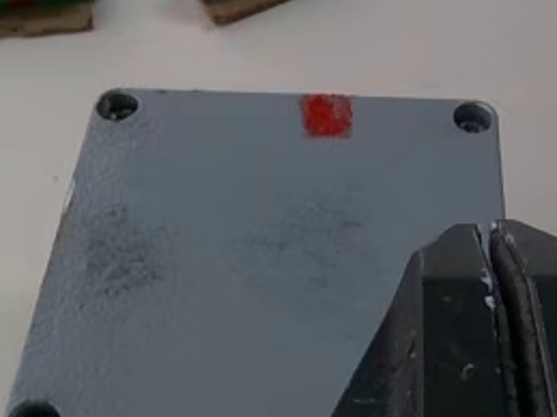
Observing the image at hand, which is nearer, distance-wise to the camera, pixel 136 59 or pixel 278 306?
pixel 278 306

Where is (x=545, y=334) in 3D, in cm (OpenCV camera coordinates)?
(2.2, 1.0, 6.7)

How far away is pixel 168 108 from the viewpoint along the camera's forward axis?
0.152 metres

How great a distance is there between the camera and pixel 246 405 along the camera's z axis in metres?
0.120

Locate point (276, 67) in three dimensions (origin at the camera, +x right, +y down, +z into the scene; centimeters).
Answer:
(0.0, -3.8, 23.2)

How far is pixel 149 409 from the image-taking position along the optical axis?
12.1 cm

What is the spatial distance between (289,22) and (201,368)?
14.1 centimetres

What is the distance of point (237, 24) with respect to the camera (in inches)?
9.51

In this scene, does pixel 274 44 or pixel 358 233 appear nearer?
pixel 358 233

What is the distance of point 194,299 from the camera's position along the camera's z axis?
13.0 centimetres

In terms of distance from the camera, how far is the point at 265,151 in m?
0.145

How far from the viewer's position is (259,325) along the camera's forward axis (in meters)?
0.126

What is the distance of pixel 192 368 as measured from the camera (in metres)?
0.123

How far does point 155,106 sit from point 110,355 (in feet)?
0.155

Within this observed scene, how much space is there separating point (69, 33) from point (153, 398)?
0.484 feet

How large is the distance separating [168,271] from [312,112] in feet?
0.126

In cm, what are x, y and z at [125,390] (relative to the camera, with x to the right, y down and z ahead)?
(-2.1, 2.5, 12.2)

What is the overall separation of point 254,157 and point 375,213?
23mm

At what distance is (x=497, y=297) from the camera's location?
7.3cm

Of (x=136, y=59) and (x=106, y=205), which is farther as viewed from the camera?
(x=136, y=59)
